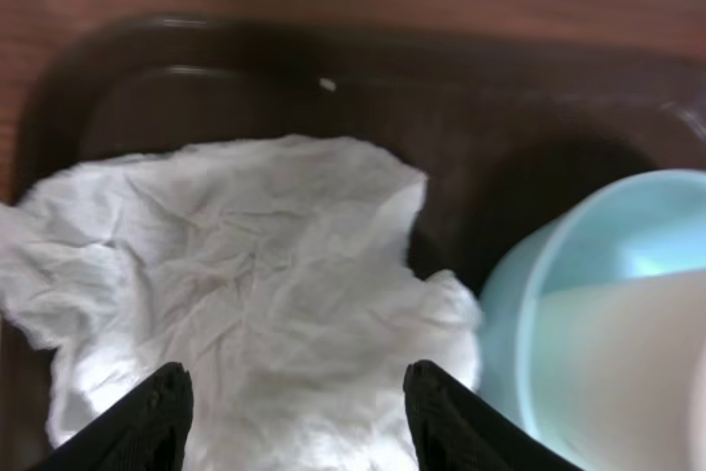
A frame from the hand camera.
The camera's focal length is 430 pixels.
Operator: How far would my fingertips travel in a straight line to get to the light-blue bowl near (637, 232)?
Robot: 14.9 cm
